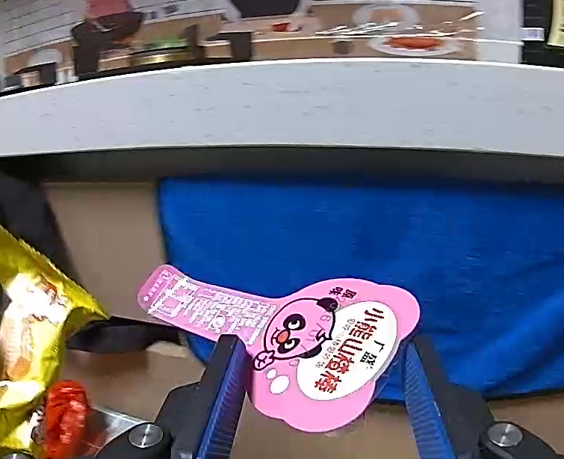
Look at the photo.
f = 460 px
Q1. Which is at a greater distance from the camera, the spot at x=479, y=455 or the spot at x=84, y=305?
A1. the spot at x=84, y=305

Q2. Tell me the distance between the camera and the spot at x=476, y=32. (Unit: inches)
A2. 28.4 inches

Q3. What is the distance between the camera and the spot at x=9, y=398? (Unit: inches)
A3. 6.3 inches

